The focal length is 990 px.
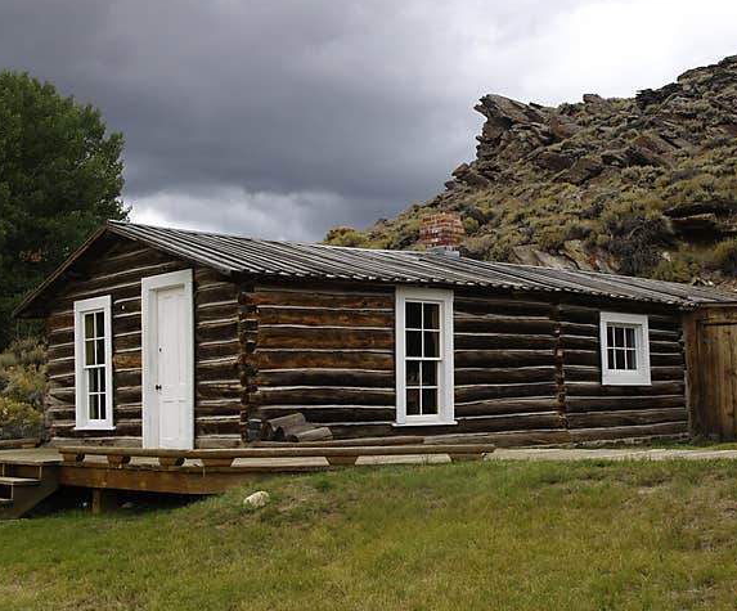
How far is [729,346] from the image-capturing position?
1873 centimetres

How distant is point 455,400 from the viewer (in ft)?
50.3

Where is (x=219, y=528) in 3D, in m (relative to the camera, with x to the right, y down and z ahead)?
(-1.51, 2.26, 10.13)

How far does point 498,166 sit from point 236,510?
41.8m

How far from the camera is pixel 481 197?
47350 mm

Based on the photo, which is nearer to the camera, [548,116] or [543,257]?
[543,257]

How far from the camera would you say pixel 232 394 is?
1339cm

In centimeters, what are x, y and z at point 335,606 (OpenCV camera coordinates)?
(-25, 224, 736)

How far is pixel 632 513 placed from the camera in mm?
8476

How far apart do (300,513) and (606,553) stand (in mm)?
3547

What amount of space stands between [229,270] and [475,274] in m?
5.31

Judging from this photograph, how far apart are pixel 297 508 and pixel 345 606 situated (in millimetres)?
2949

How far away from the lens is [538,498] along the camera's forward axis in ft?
30.9

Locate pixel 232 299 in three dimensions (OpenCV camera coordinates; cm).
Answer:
(-184, -9, 1345)

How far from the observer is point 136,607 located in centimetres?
824

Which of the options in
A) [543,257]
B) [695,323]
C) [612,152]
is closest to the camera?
[695,323]

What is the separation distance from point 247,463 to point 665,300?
10206mm

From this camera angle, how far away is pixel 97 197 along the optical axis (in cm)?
3585

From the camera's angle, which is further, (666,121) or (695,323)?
(666,121)

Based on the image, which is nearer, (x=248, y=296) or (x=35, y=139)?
(x=248, y=296)

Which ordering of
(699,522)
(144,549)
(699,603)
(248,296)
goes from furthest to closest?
(248,296) > (144,549) > (699,522) > (699,603)

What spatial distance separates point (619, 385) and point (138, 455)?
30.6 feet

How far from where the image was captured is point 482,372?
15681mm
